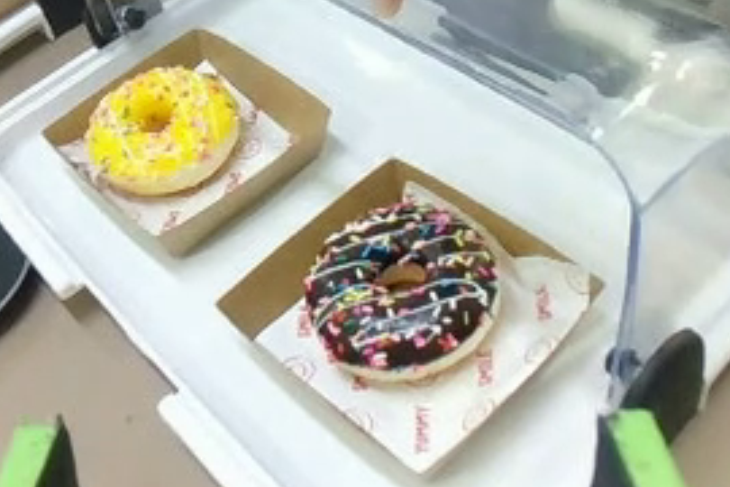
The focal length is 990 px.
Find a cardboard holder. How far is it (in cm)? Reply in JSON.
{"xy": [260, 82], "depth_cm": 59.6}
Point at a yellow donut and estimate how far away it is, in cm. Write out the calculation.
Position in the image: (166, 128)
Edge pixels: (93, 167), (231, 98)
Size in the image = sqrt((231 - 93)^2 + (167 - 98)^2) = 154 px
Real size: about 9.0 cm
Distance = focal length * real size / size in the image = 990 * 9.0 / 154 = 57.9 cm
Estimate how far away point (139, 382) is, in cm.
50.6
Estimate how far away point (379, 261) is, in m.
0.474
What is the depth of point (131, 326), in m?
0.516
